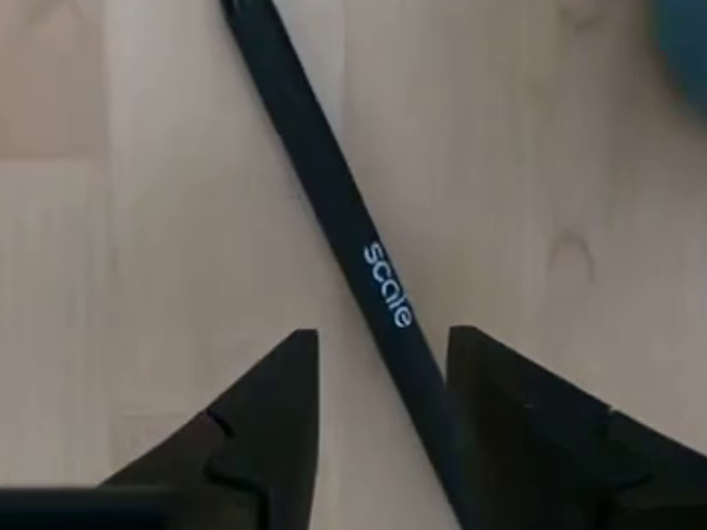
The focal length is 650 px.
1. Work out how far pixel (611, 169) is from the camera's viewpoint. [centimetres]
15.2 centimetres.
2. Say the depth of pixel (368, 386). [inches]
5.6 inches.
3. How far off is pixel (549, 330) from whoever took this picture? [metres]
0.153 metres.
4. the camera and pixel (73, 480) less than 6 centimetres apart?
No.
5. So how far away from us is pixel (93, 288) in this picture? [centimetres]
12.6 centimetres.
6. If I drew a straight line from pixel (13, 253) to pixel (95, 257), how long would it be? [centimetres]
1.5 centimetres.
